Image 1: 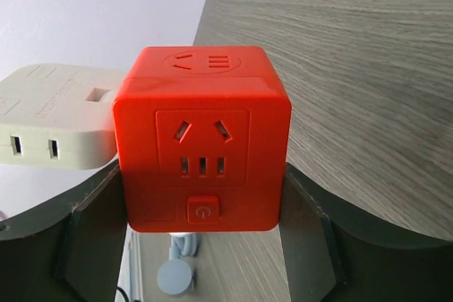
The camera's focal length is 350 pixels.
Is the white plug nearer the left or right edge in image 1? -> left
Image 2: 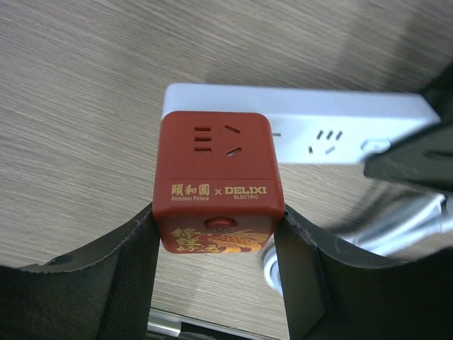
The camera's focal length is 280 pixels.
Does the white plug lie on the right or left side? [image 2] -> right
